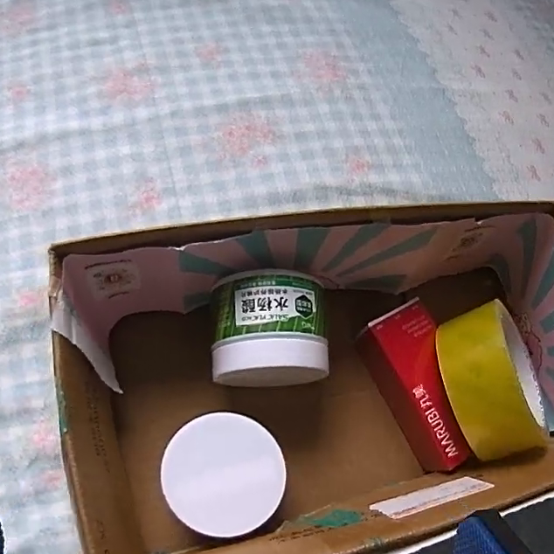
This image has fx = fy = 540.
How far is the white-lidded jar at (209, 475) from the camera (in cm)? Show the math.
Real size ≈ 6.9 cm
Opposite edges: (160, 475), (286, 475)
Size in the image = 286 - 160 = 126 px
Distance = focal length * real size / size in the image = 540 * 6.9 / 126 = 29.6 cm
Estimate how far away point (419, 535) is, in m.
0.235
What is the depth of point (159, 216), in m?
0.371
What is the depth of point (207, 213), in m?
0.375
